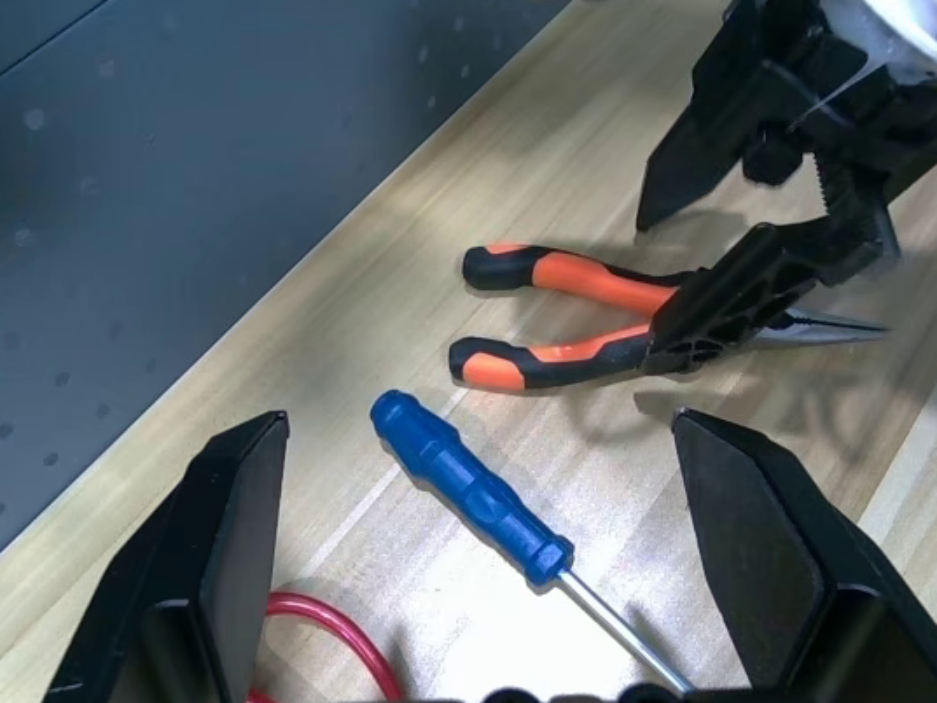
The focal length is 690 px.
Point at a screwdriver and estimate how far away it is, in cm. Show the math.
Position in the image: (425, 441)
Edge pixels: (378, 399), (655, 671)
Size in pixels = √((655 − 378)² + (671 − 399)²) = 388 px
True size ≈ 12.9 cm
Distance from the camera = focal length × true size ÷ size in pixels = 690 × 12.9 ÷ 388 = 22.9 cm
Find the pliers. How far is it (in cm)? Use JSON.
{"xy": [488, 362], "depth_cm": 25.9}
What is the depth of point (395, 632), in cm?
22.7
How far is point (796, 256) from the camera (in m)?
0.193
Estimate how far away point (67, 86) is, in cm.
18.7
